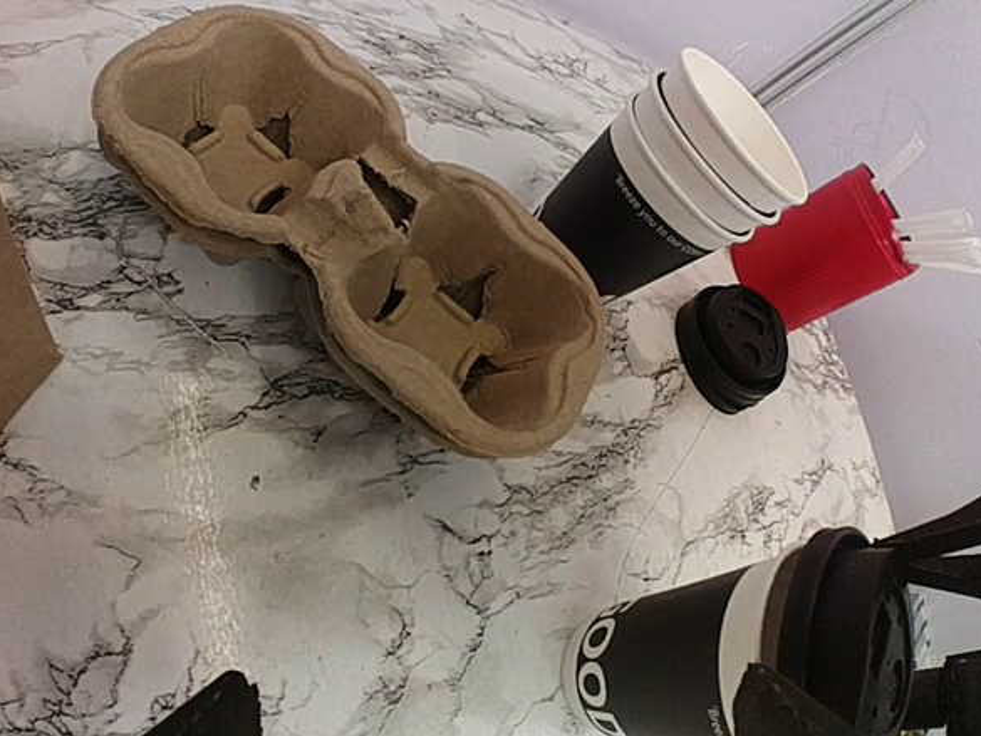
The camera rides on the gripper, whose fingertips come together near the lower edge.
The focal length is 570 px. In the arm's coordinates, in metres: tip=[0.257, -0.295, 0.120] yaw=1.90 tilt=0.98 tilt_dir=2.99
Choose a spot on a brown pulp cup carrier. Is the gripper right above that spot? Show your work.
Brown pulp cup carrier: pixel (257, 134)
Where the gripper would land: (313, 669)
Offset right in the picture ≈ -0.059 m
Offset up in the picture ≈ 0.204 m
Picture right, in the arm's axes = (cos(yaw), sin(yaw)) = (cos(1.90), sin(1.90)) = (-0.323, 0.946)
Picture up, in the arm's axes = (-sin(yaw), cos(yaw)) = (-0.946, -0.323)
Move = offset right × picture right + offset up × picture up = -0.059 × (-0.323, 0.946) + 0.204 × (-0.946, -0.323) = (-0.174, -0.122) m
Goal = tip + move = (0.257, -0.295) + (-0.174, -0.122) = (0.083, -0.417) m
Distance to move = √((-0.174)² + (-0.122)²) = 0.213 m
Lined up (within 0.02 m)? 0.213 ≥ 0.02, so no
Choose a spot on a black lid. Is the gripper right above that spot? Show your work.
Black lid: pixel (731, 331)
Where the gripper would land: (313, 669)
Offset right in the picture ≈ 0.247 m
Offset up in the picture ≈ 0.201 m
Picture right, in the arm's axes = (cos(yaw), sin(yaw)) = (cos(1.90), sin(1.90)) = (-0.323, 0.946)
Picture up, in the arm's axes = (-sin(yaw), cos(yaw)) = (-0.946, -0.323)
Move = offset right × picture right + offset up × picture up = 0.247 × (-0.323, 0.946) + 0.201 × (-0.946, -0.323) = (-0.270, 0.169) m
Goal = tip + move = (0.257, -0.295) + (-0.270, 0.169) = (-0.013, -0.126) m
Distance to move = √((-0.270)² + 0.169²) = 0.319 m
Lined up (within 0.02 m)? 0.319 ≥ 0.02, so no
